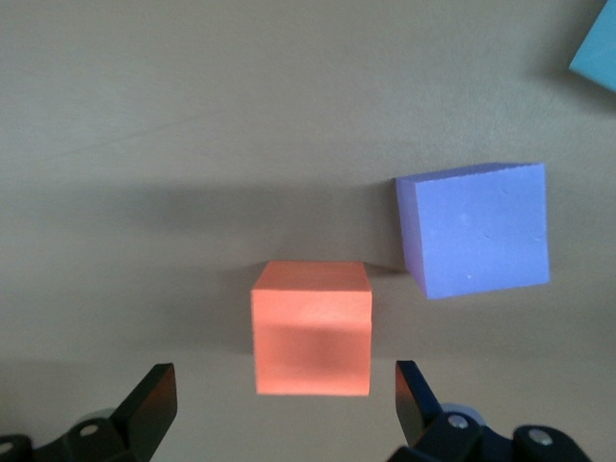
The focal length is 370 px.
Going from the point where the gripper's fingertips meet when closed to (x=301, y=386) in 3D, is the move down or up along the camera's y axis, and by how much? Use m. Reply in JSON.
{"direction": "down", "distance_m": 0.022}

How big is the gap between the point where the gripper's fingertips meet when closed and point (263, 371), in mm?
39

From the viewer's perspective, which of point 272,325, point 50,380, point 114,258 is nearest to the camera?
point 272,325

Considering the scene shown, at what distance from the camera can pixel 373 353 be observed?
0.255 m

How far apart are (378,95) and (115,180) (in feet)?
0.581

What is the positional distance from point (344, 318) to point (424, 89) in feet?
0.467

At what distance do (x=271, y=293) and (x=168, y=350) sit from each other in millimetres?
122

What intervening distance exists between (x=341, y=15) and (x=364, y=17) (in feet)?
0.044

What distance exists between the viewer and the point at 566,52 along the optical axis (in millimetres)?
213

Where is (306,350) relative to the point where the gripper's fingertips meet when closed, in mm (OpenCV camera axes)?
(9, 2, 31)

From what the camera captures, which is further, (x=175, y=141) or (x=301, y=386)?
(x=175, y=141)

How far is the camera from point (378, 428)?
0.266m

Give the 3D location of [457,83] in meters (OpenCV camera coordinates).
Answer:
(0.087, -0.089, 0.220)

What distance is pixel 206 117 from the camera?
232mm

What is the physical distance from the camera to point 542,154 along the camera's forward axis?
22.4 cm

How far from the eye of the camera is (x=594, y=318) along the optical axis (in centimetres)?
24.1

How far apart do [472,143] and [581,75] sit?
0.233 ft

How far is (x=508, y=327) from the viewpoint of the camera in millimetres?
246

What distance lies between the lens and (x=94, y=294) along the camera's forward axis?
0.260 m

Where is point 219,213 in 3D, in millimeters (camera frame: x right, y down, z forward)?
(-59, -13, 243)

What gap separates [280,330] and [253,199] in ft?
0.291

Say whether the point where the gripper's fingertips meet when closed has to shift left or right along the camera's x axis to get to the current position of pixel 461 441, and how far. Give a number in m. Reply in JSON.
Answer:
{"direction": "right", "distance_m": 0.050}

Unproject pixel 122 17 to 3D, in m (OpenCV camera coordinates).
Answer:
(-0.114, -0.130, 0.224)

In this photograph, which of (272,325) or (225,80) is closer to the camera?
(272,325)

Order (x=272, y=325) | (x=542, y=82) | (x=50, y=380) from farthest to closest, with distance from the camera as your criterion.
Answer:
(x=50, y=380)
(x=542, y=82)
(x=272, y=325)

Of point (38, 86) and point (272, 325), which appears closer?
point (272, 325)

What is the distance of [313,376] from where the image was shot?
0.196m
